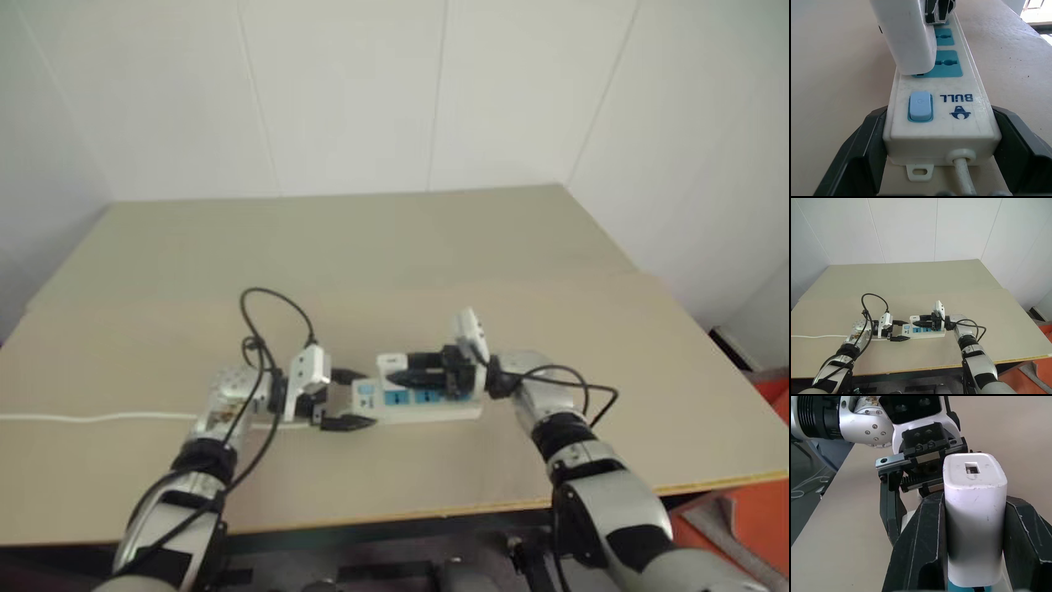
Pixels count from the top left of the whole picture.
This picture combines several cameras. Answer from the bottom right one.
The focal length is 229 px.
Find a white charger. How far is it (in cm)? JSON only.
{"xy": [975, 514], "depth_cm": 7.9}
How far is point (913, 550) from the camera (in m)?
0.061
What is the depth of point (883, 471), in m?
0.179
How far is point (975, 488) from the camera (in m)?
0.077
